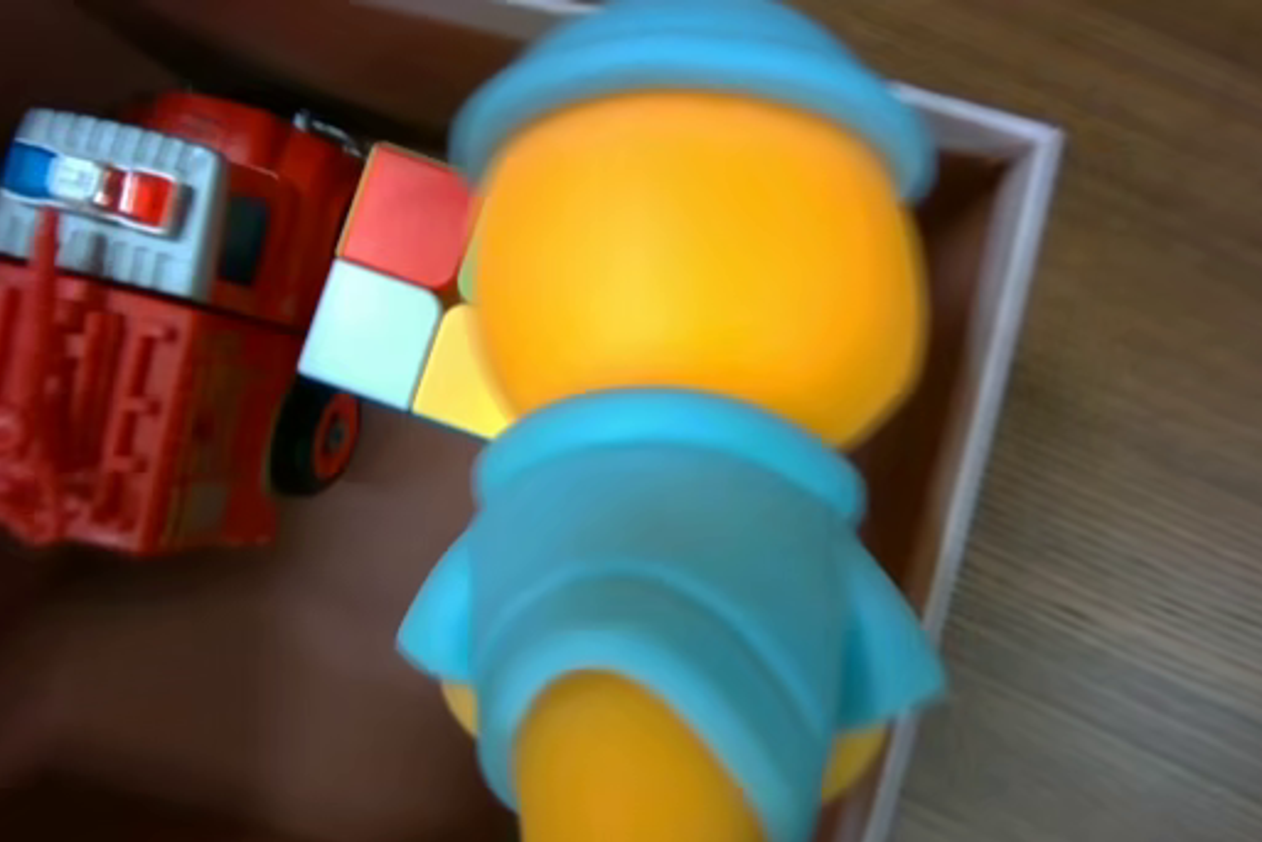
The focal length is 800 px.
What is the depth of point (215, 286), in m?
0.149
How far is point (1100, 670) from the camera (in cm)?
20.9
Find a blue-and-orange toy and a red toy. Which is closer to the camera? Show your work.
Blue-and-orange toy: at (660, 629), depth ≈ 6.9 cm
Red toy: at (131, 419), depth ≈ 14.4 cm
Compare the depths: 6.9 < 14.4
Answer: blue-and-orange toy
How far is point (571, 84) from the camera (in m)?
0.099
